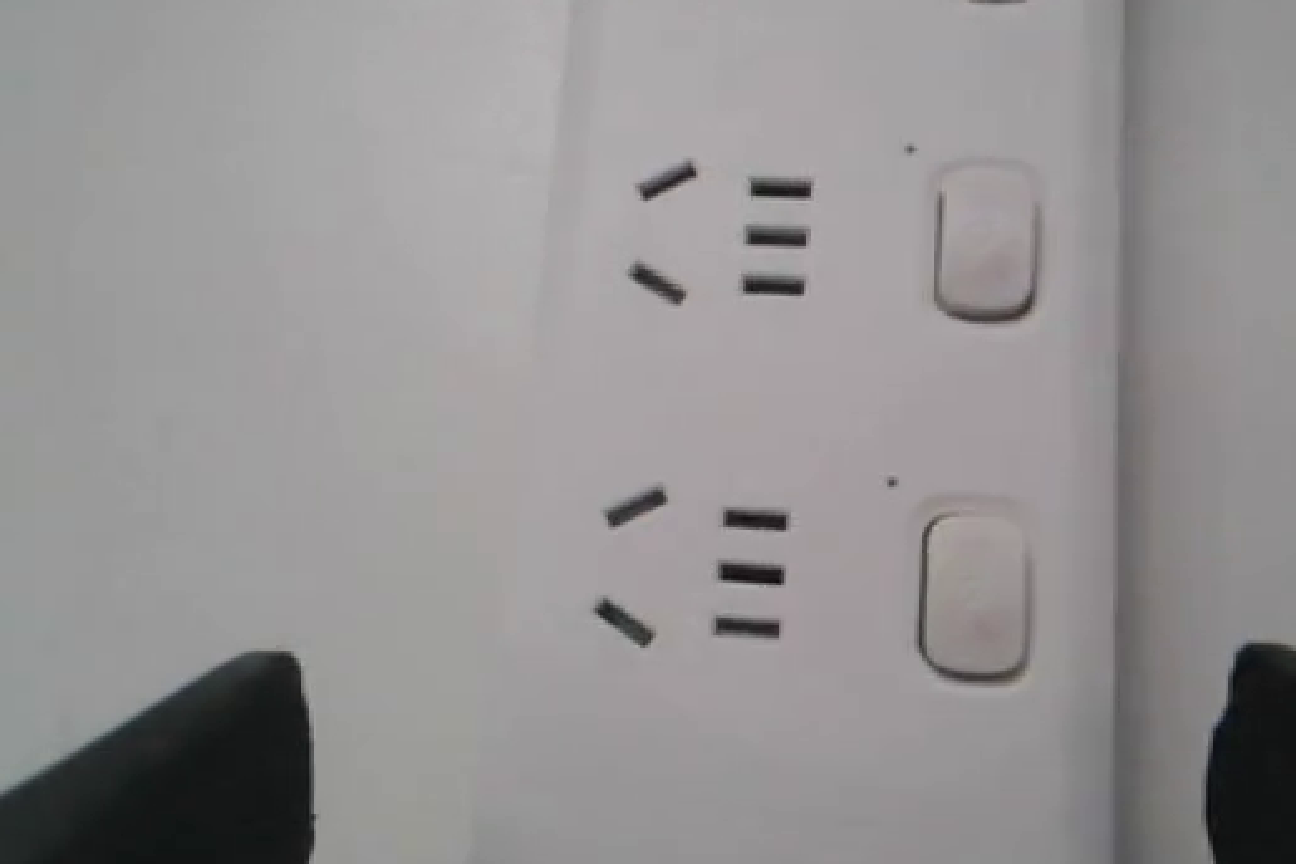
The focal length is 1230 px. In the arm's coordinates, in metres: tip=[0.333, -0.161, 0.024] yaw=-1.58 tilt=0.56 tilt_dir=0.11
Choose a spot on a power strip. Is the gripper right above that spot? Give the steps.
Power strip: at (810, 742)
Spot straight below the gripper: (778, 776)
Error right in the image ≈ 0.004 m
Error up in the image ≈ 0.003 m
Image right, in the arm's axes = (cos(yaw), sin(yaw)) = (cos(-1.58), sin(-1.58)) = (-0.009, -1.000)
Image up, in the arm's axes = (-sin(yaw), cos(yaw)) = (1.000, -0.009)
Move = error right × image right + error up × image up = 0.004 × (-0.009, -1.000) + 0.003 × (1.000, -0.009) = (0.003, -0.004) m
New position = tip + move = (0.333, -0.161) + (0.003, -0.004) = (0.336, -0.165) m
Length of the move = √(0.003² + (-0.004)²) = 0.005 m
Lined up (within 0.02 m)? 0.005 < 0.02, so yes
